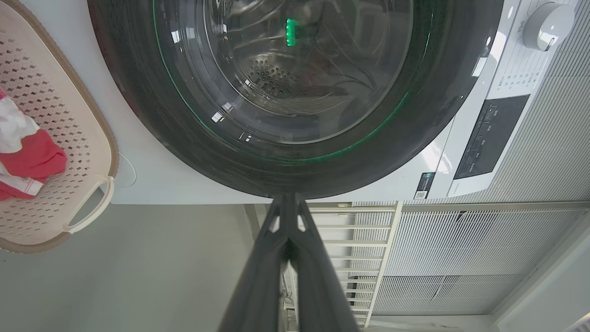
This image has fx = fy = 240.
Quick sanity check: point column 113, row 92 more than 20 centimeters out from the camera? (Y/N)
Y.
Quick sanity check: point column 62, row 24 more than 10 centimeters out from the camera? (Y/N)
Y.
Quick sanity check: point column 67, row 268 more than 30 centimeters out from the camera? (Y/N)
Y.
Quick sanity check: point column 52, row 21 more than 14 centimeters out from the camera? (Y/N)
Y.
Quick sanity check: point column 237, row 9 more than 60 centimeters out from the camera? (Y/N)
N.
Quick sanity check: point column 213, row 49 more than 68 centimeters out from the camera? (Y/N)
N.
